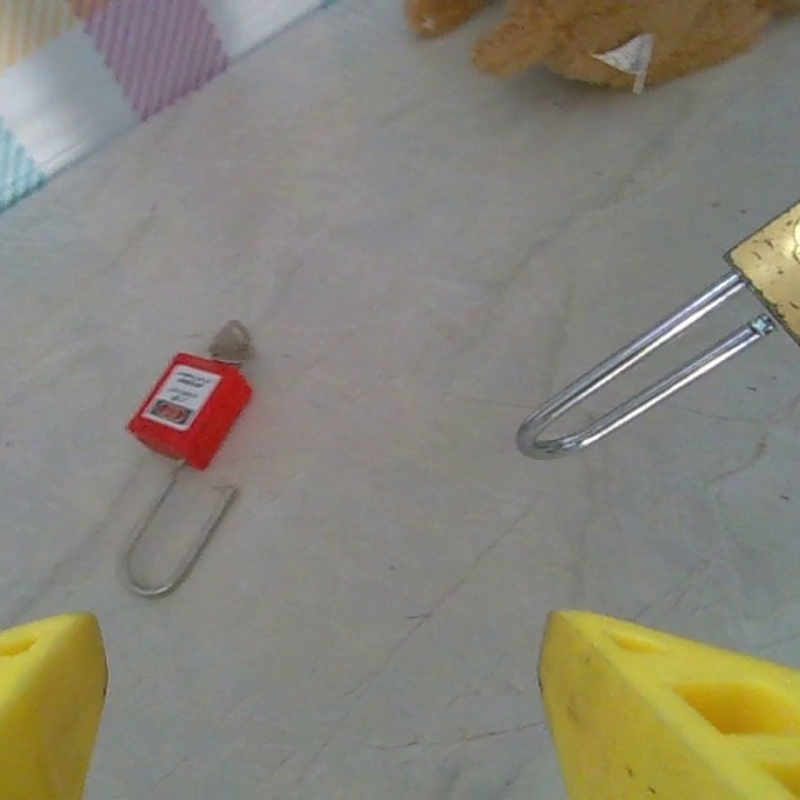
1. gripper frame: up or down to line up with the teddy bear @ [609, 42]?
up
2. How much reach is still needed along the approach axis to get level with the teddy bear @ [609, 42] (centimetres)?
28.6 cm
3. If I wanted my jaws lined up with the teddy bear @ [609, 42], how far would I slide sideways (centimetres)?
right 14.0 cm
